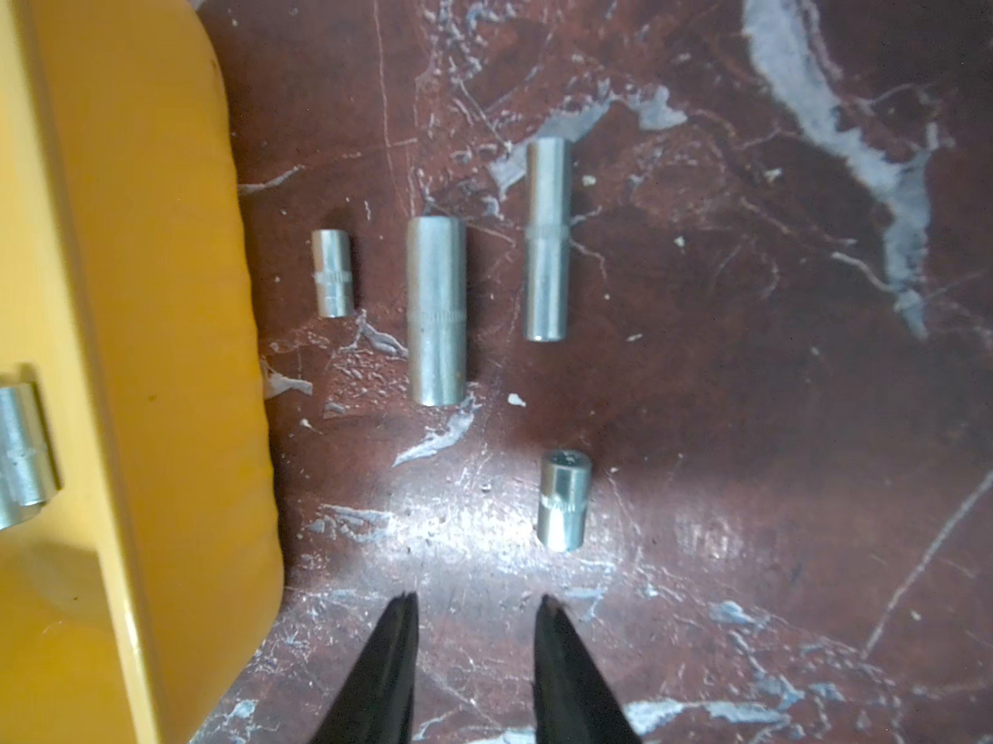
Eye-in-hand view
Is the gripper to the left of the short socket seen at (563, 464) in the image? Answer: yep
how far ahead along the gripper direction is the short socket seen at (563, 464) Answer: Still 3.5 centimetres.
